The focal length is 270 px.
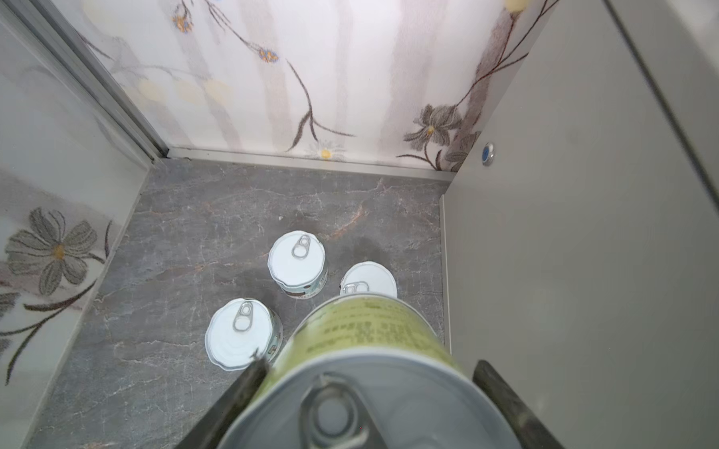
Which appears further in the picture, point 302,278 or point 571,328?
point 302,278

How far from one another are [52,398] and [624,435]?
1.799ft

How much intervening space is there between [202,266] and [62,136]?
0.24 m

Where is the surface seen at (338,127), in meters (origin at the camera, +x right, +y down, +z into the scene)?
(-0.036, -0.159, 0.467)

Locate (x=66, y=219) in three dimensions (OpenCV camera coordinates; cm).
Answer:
(-40.5, -0.7, 38.7)

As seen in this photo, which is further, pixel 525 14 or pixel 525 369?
pixel 525 14

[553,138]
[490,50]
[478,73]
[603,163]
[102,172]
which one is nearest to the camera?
[603,163]

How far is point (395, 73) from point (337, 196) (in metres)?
0.20

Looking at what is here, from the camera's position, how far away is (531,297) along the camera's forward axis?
8.37 inches

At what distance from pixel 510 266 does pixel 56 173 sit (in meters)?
0.57

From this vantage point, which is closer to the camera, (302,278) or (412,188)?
(302,278)

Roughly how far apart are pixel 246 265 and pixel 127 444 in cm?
22.2

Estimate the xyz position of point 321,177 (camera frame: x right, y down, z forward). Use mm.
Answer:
(-68, -81, 490)

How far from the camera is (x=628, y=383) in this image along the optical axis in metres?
0.13

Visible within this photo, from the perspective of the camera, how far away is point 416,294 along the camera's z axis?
0.41 m

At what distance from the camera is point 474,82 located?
0.39 m

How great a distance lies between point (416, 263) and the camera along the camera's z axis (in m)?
0.43

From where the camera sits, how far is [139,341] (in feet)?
1.20

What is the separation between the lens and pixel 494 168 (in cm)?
29.5

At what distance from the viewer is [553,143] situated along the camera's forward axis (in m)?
0.20

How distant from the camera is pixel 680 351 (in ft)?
0.37

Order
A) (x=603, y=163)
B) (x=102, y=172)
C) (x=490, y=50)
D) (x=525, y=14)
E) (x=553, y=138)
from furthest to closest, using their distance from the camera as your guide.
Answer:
(x=102, y=172) → (x=490, y=50) → (x=525, y=14) → (x=553, y=138) → (x=603, y=163)

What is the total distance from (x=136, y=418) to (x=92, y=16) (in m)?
0.45
